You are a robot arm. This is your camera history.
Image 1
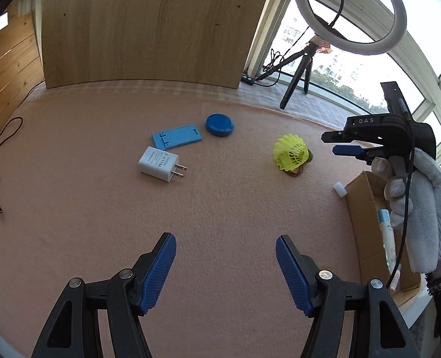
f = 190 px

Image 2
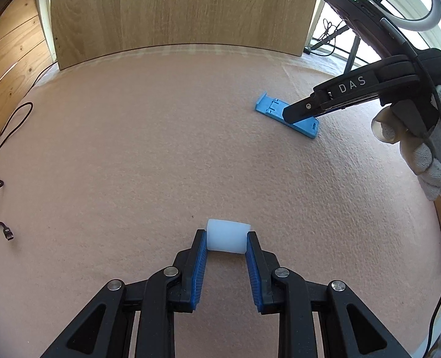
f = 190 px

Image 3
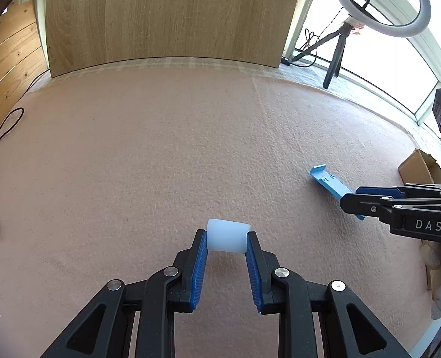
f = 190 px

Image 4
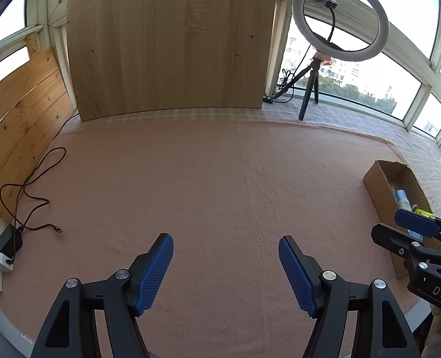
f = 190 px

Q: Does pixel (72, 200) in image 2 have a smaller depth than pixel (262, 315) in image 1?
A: yes
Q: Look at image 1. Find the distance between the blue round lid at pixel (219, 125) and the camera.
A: about 31.3 cm
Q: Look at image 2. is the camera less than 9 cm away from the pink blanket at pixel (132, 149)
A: no
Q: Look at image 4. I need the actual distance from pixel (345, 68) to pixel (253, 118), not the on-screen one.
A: about 48.6 cm
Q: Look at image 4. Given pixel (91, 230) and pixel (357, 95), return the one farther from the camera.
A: pixel (357, 95)
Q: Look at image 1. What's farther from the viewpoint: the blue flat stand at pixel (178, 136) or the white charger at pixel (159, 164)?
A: the blue flat stand
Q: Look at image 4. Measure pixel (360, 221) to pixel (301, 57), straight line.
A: about 49.1 cm
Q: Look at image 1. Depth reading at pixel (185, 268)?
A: about 19.3 cm
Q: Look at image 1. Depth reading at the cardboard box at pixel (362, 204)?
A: about 25.8 cm
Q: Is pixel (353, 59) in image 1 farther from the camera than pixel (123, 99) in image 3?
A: yes
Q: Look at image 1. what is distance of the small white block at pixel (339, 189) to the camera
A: about 30.5 cm
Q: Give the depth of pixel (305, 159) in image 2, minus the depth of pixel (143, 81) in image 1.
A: -19.9 cm
